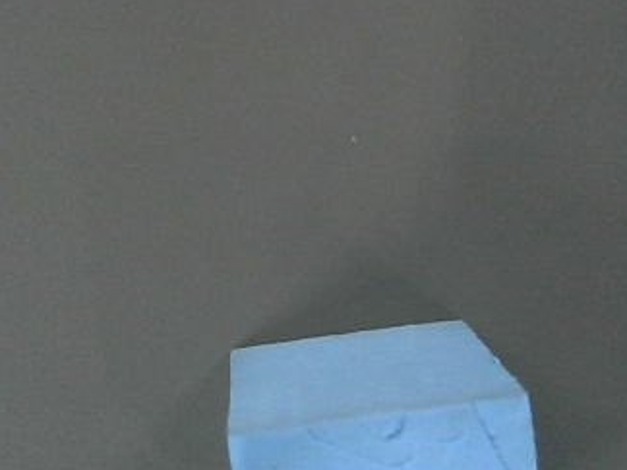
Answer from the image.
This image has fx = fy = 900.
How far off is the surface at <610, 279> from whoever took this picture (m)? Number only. 0.24
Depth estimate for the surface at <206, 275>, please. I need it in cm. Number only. 24
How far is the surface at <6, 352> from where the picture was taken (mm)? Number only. 235
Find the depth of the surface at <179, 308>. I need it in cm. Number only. 24
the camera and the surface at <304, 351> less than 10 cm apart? no
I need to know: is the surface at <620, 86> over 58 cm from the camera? no
